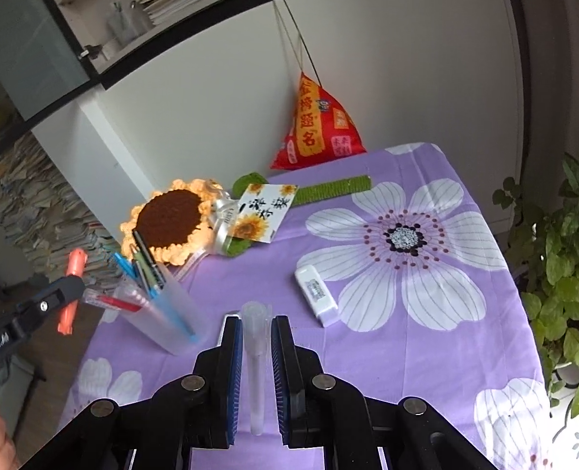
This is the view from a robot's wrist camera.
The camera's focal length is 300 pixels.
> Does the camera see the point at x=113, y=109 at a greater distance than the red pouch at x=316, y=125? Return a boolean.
True
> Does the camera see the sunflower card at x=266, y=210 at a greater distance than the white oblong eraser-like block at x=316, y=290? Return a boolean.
True
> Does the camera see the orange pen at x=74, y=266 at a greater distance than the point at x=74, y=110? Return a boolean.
False
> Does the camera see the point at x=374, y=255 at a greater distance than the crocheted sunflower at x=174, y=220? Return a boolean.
False
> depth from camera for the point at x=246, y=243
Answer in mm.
405 millimeters
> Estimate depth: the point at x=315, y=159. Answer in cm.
56.6 centimeters
